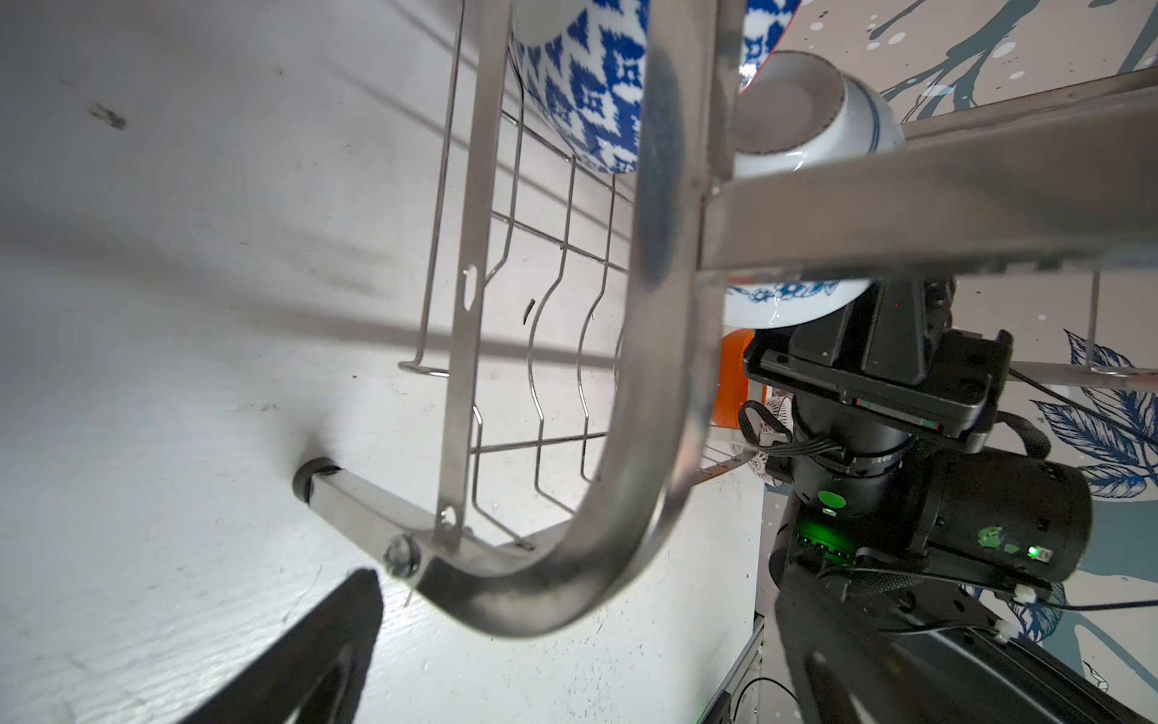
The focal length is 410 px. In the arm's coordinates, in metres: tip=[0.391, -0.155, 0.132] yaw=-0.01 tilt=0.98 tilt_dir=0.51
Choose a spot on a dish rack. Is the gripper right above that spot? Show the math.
Dish rack: at (1011, 137)
Where the gripper would land: (344, 482)
Gap right in the picture ≈ -0.014 m (as if seen from straight overhead; perspective puts the point's pixel right of the landing spot)
Gap up in the picture ≈ 0.073 m
Picture right, in the arm's axes = (cos(yaw), sin(yaw)) = (cos(-0.01), sin(-0.01)) = (1.000, -0.010)
Picture up, in the arm's axes = (-sin(yaw), cos(yaw)) = (0.010, 1.000)
Move = gap right × picture right + gap up × picture up = -0.014 × (1.000, -0.010) + 0.073 × (0.010, 1.000) = (-0.013, 0.073) m
Target = tip + move = (0.391, -0.155) + (-0.013, 0.073) = (0.378, -0.082) m
Length of the move = √((-0.013)² + 0.073²) = 0.074 m
Lined up (within 0.02 m)? 0.074 ≥ 0.02, so no
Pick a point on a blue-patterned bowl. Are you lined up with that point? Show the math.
Blue-patterned bowl: at (576, 41)
Where the gripper would land: (344, 482)
Gap right in the picture ≈ 0.026 m
Gap up in the picture ≈ 0.136 m
Picture right, in the arm's axes = (cos(yaw), sin(yaw)) = (cos(-0.01), sin(-0.01)) = (1.000, -0.010)
Picture up, in the arm's axes = (-sin(yaw), cos(yaw)) = (0.010, 1.000)
Move = gap right × picture right + gap up × picture up = 0.026 × (1.000, -0.010) + 0.136 × (0.010, 1.000) = (0.027, 0.136) m
Target = tip + move = (0.391, -0.155) + (0.027, 0.136) = (0.418, -0.019) m
Length of the move = √(0.027² + 0.136²) = 0.139 m
Lined up (within 0.02 m)? 0.139 ≥ 0.02, so no
